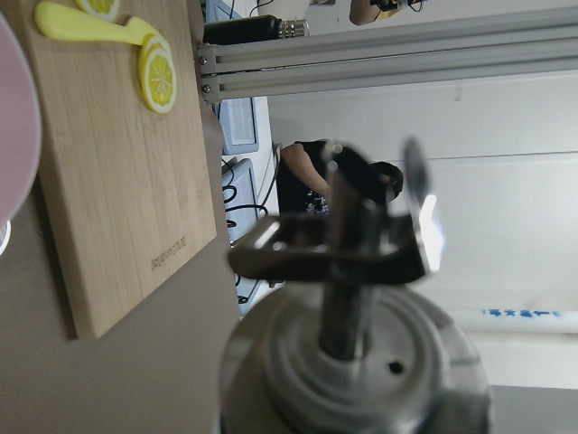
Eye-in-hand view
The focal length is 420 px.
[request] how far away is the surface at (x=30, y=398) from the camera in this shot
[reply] 26.7 cm.
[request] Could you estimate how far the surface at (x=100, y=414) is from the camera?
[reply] 33.4 cm.
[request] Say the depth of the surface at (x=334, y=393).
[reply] 17.3 cm.
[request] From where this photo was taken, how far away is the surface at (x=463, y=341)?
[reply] 20.1 cm.
